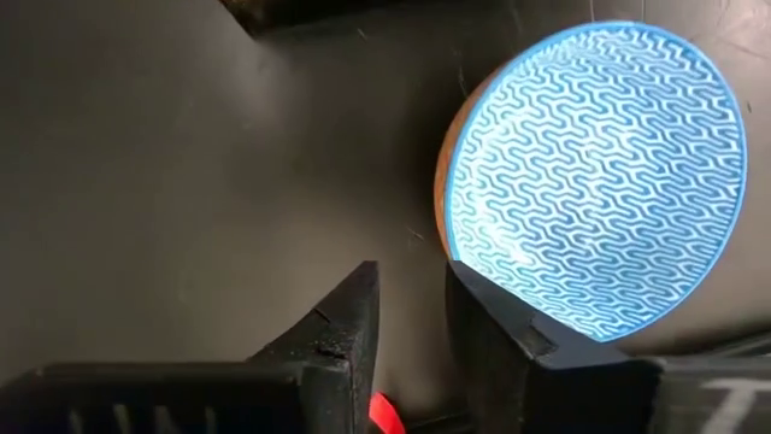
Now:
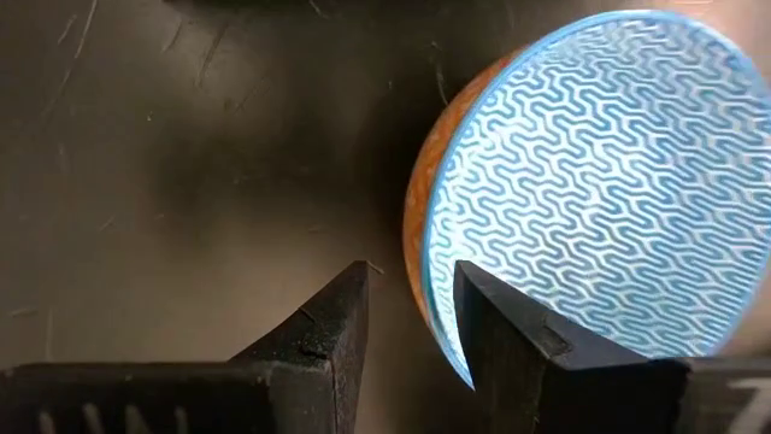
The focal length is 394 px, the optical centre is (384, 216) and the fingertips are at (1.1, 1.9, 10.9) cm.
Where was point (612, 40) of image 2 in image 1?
[589, 45]
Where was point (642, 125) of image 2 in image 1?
[634, 108]
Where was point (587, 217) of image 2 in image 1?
[593, 188]
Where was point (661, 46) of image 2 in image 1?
[631, 46]
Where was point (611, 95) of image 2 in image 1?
[604, 85]
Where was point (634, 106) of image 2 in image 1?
[624, 93]
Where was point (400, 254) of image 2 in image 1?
[433, 219]
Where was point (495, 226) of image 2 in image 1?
[513, 197]
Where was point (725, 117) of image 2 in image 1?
[697, 96]
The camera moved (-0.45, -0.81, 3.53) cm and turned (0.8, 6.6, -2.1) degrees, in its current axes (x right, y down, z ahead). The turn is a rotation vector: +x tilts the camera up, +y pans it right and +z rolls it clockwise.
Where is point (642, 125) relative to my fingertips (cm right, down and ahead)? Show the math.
Match in image 1: (634, 108)
Lens distortion: small
Corrected for the turn = (634, 108) rotated by (-0.8, -6.6, 2.1) degrees = (577, 128)
Disparity in x = 577 − 642 = -65 px
Pixels from centre = 577 − 384 = 193 px
Depth = (focal length × move right − pixels from centre × move ahead) / disparity = (394 × (-0.45) − 193 × 3.53) / (-65) = (-177.3 − 681.29) / (-65) = -858.59 / (-65) = 13.2 cm
Right of the camera ≈ 8.8 cm
Down from the camera ≈ -3.1 cm
From the fingertips = (right, down, depth) − fingertips = (8.8, -3.1, 13.2) − (1.1, 1.9, 10.9) = (7.7, -5.0, 2.3) cm
Is that point where the fingertips would close? no
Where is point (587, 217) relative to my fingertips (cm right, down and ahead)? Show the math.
Match in image 1: (593, 188)
Lens distortion: small
Corrected for the turn = (593, 188) rotated by (-0.8, -6.6, 2.1) degrees = (539, 201)
Disparity in x = 539 − 587 = -48 px
Pixels from centre = 539 − 384 = 155 px
Depth = (focal length × move right − pixels from centre × move ahead) / disparity = (394 × (-0.45) − 155 × 3.53) / (-48) = (-177.3 − 547.15) / (-48) = -724.45 / (-48) = 15.1 cm
Right of the camera = (x − centre x) × depth / focal length = (587 − 384) × 15.1 / 394 = 7.8 cm
Down from the camera = (y − centre y) × depth / focal length = (217 − 216) × 15.1 / 394 = 0.0 cm
From the fingertips = (right, down, depth) − fingertips = (7.8, 0.0, 15.1) − (1.1, 1.9, 10.9) = (6.7, -1.9, 4.2) cm
Is that point where the fingertips would close? no
